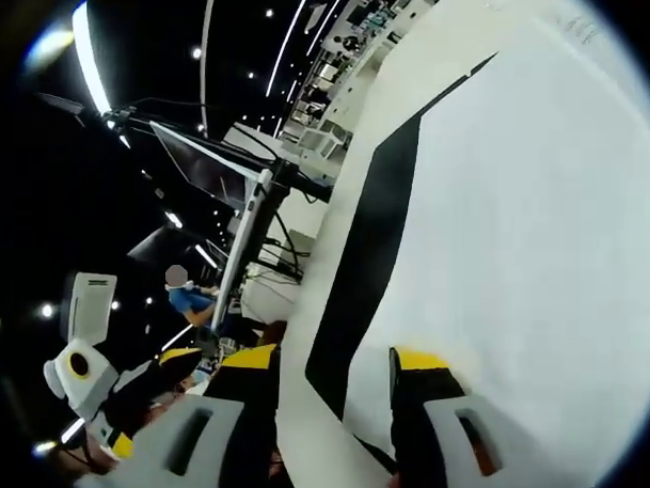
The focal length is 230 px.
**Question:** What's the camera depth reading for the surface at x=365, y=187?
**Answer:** 28.6 cm

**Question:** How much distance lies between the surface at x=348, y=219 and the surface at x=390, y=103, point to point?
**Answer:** 24.8 cm

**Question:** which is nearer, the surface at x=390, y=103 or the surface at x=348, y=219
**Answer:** the surface at x=348, y=219

